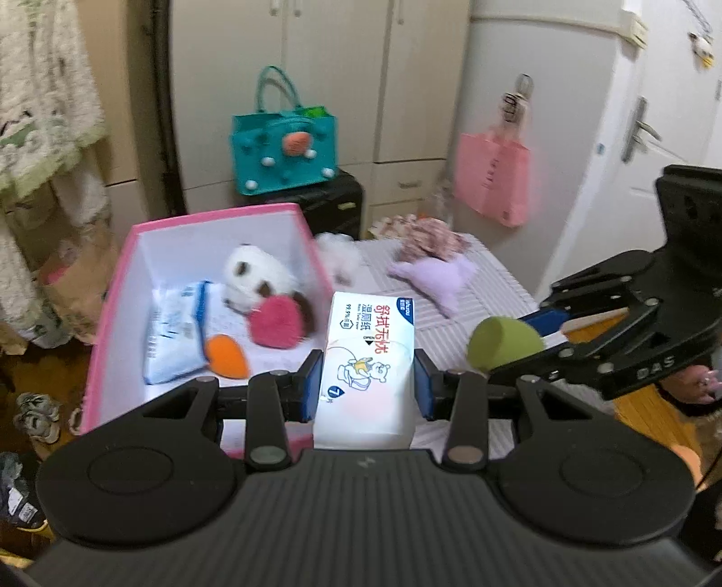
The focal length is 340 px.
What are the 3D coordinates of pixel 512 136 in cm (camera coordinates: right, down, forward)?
(47.8, -45.9, 94.1)

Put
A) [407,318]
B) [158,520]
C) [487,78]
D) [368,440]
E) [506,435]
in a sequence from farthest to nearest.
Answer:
[487,78]
[506,435]
[407,318]
[368,440]
[158,520]

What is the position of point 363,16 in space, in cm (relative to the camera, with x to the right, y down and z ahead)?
(0.0, -82.5, 82.5)

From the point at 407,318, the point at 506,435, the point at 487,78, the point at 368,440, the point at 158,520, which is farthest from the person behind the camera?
the point at 487,78

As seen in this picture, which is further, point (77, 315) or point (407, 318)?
point (77, 315)

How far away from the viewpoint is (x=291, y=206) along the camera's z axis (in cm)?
38.0

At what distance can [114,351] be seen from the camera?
223 millimetres

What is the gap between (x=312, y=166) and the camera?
90.2 cm

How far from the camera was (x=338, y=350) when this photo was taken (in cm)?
14.4

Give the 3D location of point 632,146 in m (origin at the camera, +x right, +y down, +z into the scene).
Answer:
(0.806, -0.398, 0.708)

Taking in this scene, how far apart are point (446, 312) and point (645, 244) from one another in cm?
129.1

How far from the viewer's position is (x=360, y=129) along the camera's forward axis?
3.572 feet

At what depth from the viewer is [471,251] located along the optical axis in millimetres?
541

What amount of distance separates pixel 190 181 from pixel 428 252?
83.1 centimetres

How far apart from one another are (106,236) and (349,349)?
109.5 centimetres

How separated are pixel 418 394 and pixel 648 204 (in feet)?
4.432

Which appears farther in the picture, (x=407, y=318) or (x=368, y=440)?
(x=407, y=318)

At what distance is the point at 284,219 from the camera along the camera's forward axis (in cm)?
38.6

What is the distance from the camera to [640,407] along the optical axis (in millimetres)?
981

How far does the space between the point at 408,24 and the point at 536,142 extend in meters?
0.580

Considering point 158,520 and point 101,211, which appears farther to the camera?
point 101,211

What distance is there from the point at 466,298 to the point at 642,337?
31.8 centimetres

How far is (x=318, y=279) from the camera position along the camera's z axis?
0.990ft
